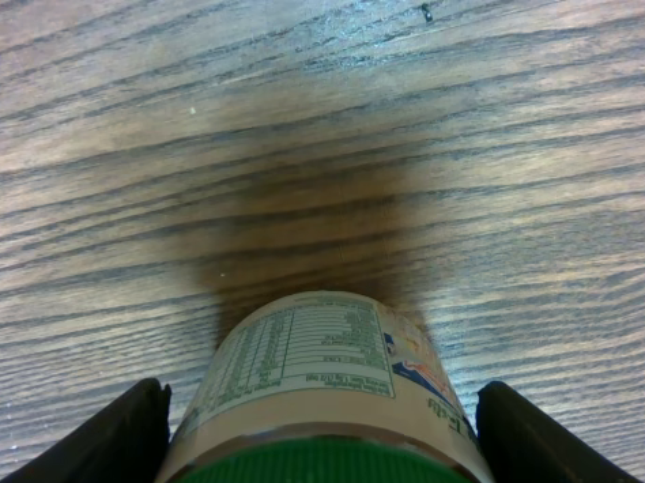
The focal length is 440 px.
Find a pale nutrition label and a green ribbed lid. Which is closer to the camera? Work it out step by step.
Pale nutrition label: pixel (309, 347), depth ≈ 8.7 cm
Green ribbed lid: pixel (325, 463), depth ≈ 6.2 cm
Comparison: 6.2 < 8.7
Closer to the camera: green ribbed lid
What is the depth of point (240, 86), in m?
0.11
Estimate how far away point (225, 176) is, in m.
0.12
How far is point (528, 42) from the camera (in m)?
0.11
